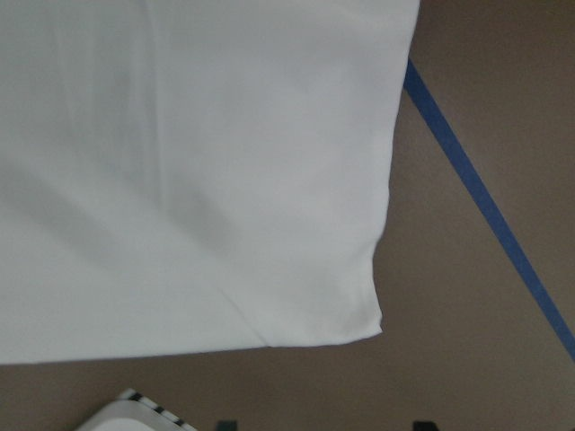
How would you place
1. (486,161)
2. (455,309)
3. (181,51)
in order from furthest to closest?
(455,309), (486,161), (181,51)

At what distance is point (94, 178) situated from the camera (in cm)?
21.6

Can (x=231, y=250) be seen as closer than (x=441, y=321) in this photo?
Yes

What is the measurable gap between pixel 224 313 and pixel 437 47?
19.7 cm

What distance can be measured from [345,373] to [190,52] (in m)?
0.234

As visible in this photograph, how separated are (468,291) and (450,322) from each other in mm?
27

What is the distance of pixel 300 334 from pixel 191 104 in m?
0.162

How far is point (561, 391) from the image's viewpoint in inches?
13.45

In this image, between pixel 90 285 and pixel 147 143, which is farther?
pixel 90 285

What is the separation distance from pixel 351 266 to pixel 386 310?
0.148 feet

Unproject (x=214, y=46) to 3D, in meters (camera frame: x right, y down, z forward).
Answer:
(-0.036, -0.081, 0.200)

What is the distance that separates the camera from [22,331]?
0.808 ft

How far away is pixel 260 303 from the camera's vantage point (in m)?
0.264

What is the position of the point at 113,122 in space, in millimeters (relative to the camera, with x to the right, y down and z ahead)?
(-87, -46, 207)

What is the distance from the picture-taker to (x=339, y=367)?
0.971 feet

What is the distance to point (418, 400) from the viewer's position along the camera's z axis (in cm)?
32.2

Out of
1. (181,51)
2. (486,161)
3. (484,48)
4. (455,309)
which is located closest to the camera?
(181,51)

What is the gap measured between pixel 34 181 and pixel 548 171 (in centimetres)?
29.6

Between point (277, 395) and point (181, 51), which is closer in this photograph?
point (181, 51)

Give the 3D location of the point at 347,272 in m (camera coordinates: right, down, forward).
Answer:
(0.038, 0.037, 0.266)

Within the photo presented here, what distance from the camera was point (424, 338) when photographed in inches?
11.70

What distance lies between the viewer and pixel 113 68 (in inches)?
7.76

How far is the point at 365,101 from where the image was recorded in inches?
8.80
